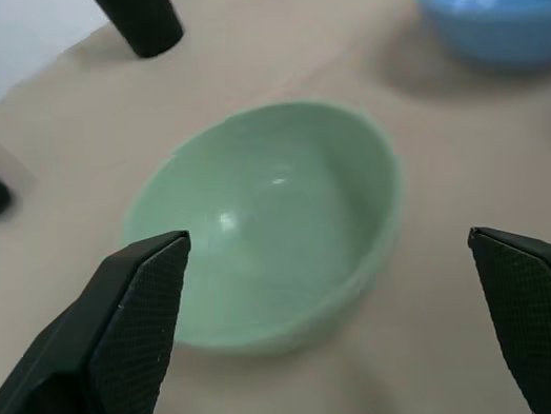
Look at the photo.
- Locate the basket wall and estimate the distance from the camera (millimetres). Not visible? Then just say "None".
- None
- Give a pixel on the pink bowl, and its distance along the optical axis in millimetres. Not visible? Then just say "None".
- None
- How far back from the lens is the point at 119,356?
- Roughly 64 mm from the viewpoint.
